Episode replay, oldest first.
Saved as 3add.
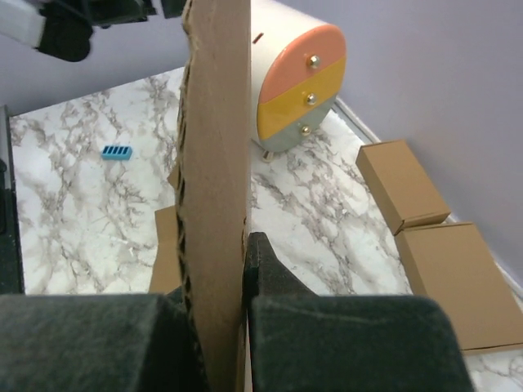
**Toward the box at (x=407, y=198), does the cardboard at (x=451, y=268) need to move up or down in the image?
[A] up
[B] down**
A

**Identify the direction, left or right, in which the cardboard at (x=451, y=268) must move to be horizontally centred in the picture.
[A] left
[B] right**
A

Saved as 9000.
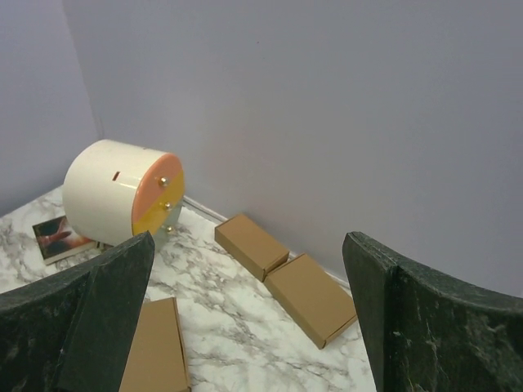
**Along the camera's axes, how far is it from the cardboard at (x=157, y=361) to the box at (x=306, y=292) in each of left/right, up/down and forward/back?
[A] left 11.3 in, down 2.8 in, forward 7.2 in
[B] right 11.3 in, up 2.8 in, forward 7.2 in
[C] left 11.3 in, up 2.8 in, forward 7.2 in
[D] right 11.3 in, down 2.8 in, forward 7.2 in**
B

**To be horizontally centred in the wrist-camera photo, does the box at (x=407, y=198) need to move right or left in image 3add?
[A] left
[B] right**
A

